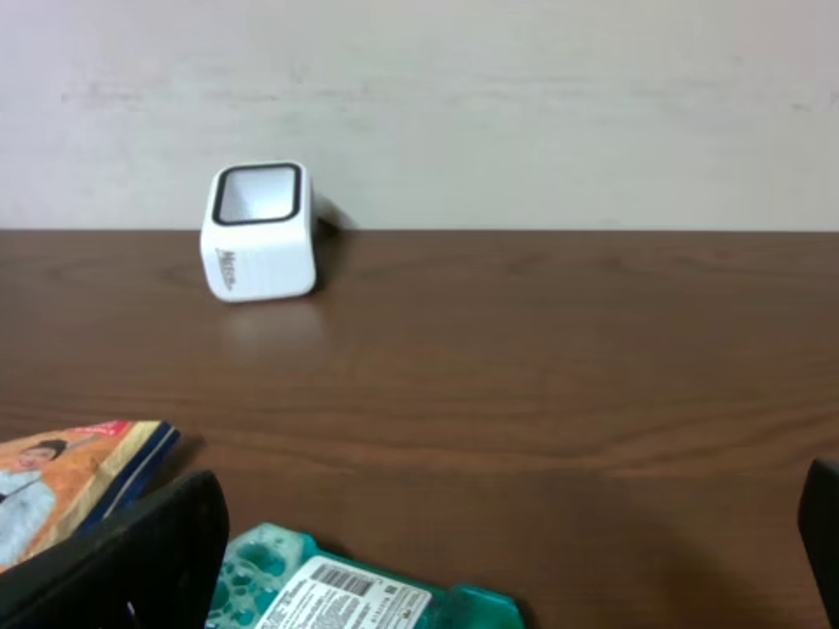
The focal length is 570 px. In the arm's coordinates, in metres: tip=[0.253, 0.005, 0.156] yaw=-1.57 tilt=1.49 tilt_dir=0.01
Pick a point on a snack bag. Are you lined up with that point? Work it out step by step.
Snack bag: pixel (37, 486)
Going straight down, the gripper lands: below the image
Gap right in the image ≈ -0.205 m
Gap up in the image ≈ 0.108 m
Image right, in the arm's axes = (cos(yaw), sin(yaw)) = (cos(-1.57), sin(-1.57)) = (0.001, -1.000)
Image up, in the arm's axes = (-sin(yaw), cos(yaw)) = (1.000, 0.001)
Move = gap right * image right + gap up * image up = -0.205 * (0.001, -1.000) + 0.108 * (1.000, 0.001) = (0.108, 0.205) m
Target = tip + move = (0.253, 0.005) + (0.108, 0.205) = (0.361, 0.210) m
Distance to move = sqrt(0.108^2 + 0.205^2) = 0.232 m
Lined up (within 0.02 m)? 0.232 >= 0.02, so no
